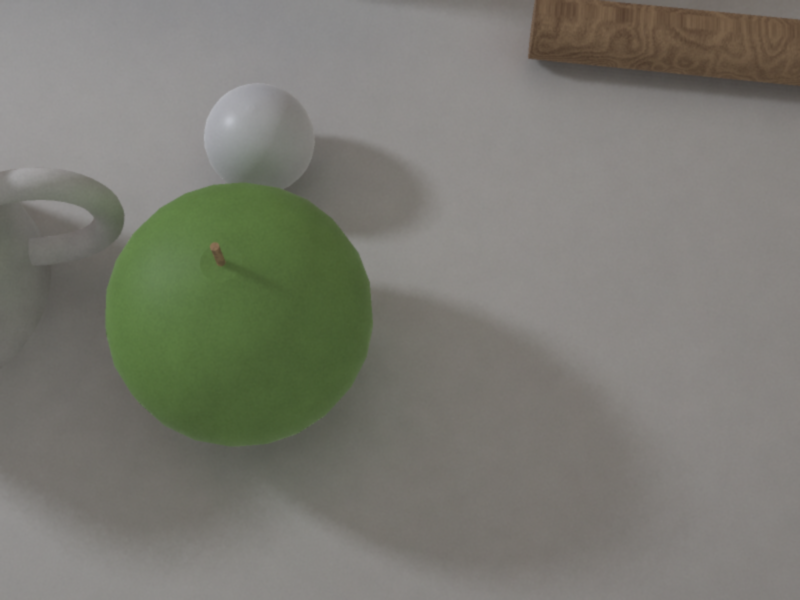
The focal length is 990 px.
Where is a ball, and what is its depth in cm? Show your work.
Location: (259, 136)
Opposite edges: (205, 129), (314, 139)
Size in pixels = √((314 - 205)² + (139 - 129)²) = 109 px
Real size ≈ 3.8 cm
Distance = focal length · real size / size in pixels = 990 · 3.8 / 109 = 34.5 cm
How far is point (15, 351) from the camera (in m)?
0.35
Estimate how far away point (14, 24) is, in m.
0.41
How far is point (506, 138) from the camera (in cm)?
38.4
